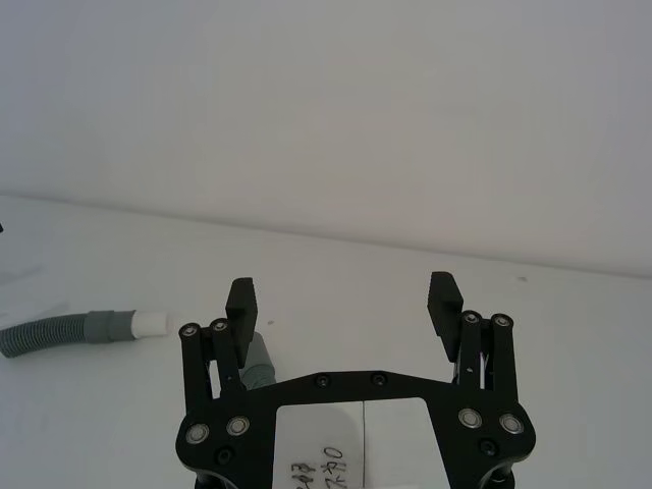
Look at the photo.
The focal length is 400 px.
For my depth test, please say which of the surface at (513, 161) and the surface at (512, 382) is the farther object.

surface at (513, 161)

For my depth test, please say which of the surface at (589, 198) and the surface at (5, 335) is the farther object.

surface at (589, 198)

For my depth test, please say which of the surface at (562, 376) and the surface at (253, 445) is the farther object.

surface at (562, 376)

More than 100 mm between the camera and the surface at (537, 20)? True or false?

True

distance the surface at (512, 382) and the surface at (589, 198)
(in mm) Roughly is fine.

349

